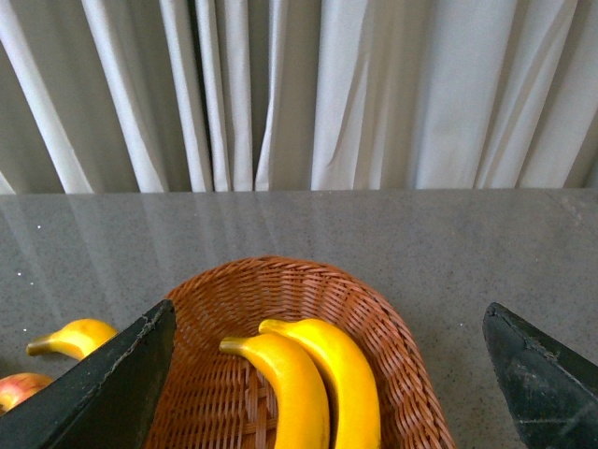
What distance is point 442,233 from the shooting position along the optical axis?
1.788ft

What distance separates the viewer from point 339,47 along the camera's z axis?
50.4 cm

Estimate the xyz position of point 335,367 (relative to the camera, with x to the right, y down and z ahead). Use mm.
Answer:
(30, 111, 298)

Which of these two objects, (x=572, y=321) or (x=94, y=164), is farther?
(x=94, y=164)

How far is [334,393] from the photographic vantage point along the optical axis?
286 mm

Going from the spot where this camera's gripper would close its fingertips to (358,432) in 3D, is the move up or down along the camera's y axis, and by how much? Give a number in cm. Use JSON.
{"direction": "down", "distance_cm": 11.5}

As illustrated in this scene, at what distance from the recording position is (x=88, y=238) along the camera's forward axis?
0.547 meters

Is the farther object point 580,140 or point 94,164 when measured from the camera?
point 94,164

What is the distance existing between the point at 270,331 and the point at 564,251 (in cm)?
42.9

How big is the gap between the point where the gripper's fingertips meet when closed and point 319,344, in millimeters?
230

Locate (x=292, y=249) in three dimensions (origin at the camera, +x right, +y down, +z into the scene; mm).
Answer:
(-9, 29, 520)

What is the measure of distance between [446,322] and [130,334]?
1.264 ft

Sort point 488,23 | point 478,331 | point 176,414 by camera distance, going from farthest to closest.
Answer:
point 488,23, point 478,331, point 176,414

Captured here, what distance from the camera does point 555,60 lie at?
514mm

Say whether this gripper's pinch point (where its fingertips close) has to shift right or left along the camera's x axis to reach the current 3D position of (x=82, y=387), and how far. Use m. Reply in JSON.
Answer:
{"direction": "left", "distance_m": 0.047}

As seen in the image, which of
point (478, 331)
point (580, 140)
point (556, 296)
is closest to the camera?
point (478, 331)

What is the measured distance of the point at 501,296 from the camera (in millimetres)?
436

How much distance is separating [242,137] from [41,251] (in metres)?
0.338

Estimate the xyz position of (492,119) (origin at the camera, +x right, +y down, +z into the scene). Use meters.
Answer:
(0.301, -0.170, 0.574)

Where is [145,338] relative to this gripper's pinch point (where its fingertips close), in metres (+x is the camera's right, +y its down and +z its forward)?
(-0.041, 0.001, -0.020)

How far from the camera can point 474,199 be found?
2.066 feet

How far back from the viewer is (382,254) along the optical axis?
19.86 inches

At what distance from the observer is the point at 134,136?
609 mm

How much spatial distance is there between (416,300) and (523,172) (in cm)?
37.8

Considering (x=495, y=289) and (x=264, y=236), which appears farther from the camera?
(x=264, y=236)

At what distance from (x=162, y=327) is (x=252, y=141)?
0.565 m

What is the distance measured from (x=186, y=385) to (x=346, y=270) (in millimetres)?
237
